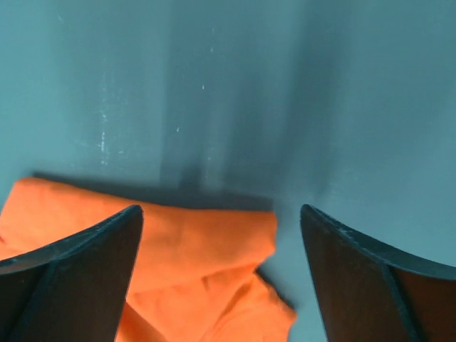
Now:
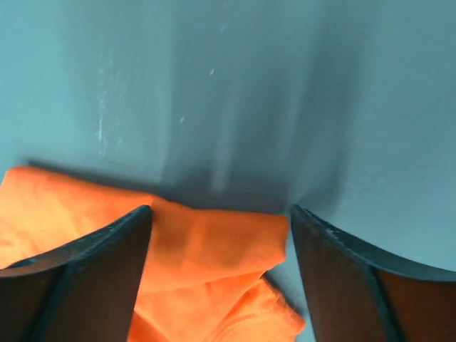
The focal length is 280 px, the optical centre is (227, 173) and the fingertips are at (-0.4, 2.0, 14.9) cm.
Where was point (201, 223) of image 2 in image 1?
[198, 222]
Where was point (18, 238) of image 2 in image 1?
[25, 244]
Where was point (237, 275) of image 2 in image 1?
[232, 270]
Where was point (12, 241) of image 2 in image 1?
[19, 247]
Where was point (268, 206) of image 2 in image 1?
[259, 204]
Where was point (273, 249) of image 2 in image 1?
[264, 243]
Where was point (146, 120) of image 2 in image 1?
[145, 130]
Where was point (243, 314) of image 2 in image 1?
[239, 309]
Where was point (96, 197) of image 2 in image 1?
[98, 204]
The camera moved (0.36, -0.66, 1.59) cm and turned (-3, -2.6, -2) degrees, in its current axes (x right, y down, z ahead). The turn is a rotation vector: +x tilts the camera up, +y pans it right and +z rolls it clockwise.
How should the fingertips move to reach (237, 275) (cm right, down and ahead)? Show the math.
Match in image 1: (232, 270)
Lens distortion: small
With the camera's turn undone = (232, 270) rotated by (3, 2.6, 2) degrees = (241, 254)
Disparity in y = 254 - 275 = -21 px
Pixels from centre = 254 - 173 = 81 px
Depth = (focal length * move down - pixels from centre * move ahead) / disparity = (280 * (-0.66) - 81 * 1.59) / (-21) = (-184.8 - 128.79) / (-21) = -313.59 / (-21) = 14.9 cm
Right of the camera = (x - centre x) * depth / focal length = (237 - 227) * 14.9 / 280 = 0.5 cm
Down from the camera = (y - centre y) * depth / focal length = (275 - 173) * 14.9 / 280 = 5.4 cm
From the fingertips = (right, down, depth) - fingertips = (0.5, 5.4, 14.9) - (-0.4, 2.0, 14.9) = (0.9, 3.4, 0.0) cm
Between the fingers? no
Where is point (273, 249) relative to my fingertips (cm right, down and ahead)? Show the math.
Match in image 1: (264, 243)
Lens distortion: small
With the camera's turn undone = (264, 243) rotated by (3, 2.6, 2) degrees = (274, 229)
Disparity in y = 229 - 249 = -20 px
Pixels from centre = 229 - 173 = 56 px
Depth = (focal length * move down - pixels from centre * move ahead) / disparity = (280 * (-0.66) - 56 * 1.59) / (-20) = (-184.8 - 89.04) / (-20) = -273.84 / (-20) = 13.7 cm
Right of the camera = (x - centre x) * depth / focal length = (273 - 227) * 13.7 / 280 = 2.3 cm
Down from the camera = (y - centre y) * depth / focal length = (249 - 173) * 13.7 / 280 = 3.7 cm
From the fingertips = (right, down, depth) - fingertips = (2.3, 3.7, 13.7) - (-0.4, 2.0, 14.9) = (2.7, 1.7, -1.2) cm
Between the fingers? maybe
